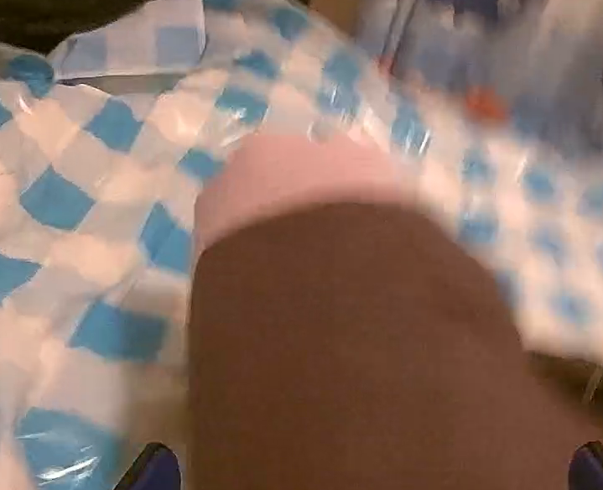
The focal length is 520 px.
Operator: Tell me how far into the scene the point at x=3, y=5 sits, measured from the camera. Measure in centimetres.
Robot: The depth is 45.4 centimetres.
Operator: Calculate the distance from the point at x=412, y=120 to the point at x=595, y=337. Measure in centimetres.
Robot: ~38.5 centimetres
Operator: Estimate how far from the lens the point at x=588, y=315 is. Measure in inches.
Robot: Roughly 22.0 inches.
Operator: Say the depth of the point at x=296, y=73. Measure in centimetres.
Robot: It's roughly 65.4 centimetres from the lens.
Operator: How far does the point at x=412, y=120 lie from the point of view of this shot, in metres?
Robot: 0.709 metres from the camera.
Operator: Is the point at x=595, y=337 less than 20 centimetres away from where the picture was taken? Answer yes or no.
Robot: No
